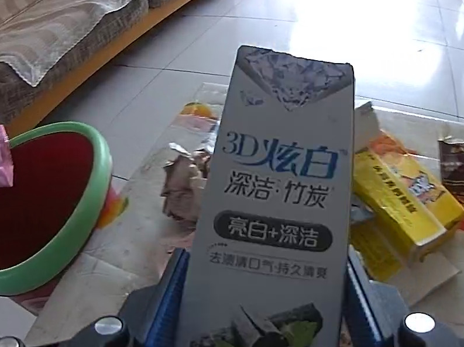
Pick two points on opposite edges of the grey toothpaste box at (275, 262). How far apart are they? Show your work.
Physical span ≈ 4.4 cm
Edge pixels: (192, 249), (344, 273)
Span in the image = √((344 − 192)² + (273 − 249)²) = 154 px
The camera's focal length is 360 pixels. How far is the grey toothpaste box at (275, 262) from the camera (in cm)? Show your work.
Depth = focal length × physical span ÷ span in the image = 360 × 4.4 ÷ 154 = 10.3 cm
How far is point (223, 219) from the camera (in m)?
0.105
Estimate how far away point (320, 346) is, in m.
0.088
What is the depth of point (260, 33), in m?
1.657
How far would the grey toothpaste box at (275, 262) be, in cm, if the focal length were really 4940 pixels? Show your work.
Depth = focal length × physical span ÷ span in the image = 4940 × 4.4 ÷ 154 = 141.1 cm
